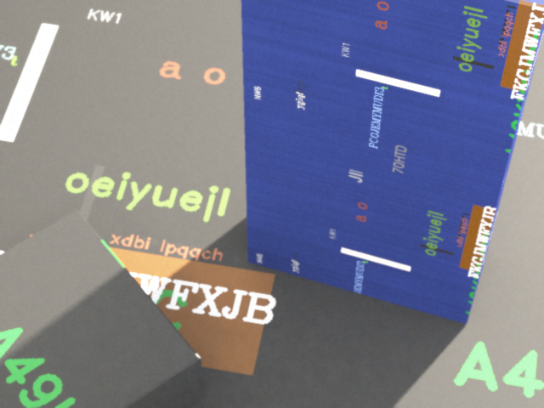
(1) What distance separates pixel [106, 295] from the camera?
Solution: 467 mm
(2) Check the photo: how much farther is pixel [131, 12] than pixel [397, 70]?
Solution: 198 mm
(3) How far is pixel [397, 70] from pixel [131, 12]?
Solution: 228 mm
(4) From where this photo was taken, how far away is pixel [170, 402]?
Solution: 461 mm
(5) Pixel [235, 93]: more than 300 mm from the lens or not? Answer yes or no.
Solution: yes
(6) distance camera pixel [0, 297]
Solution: 466 mm
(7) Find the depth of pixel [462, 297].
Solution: 477 mm
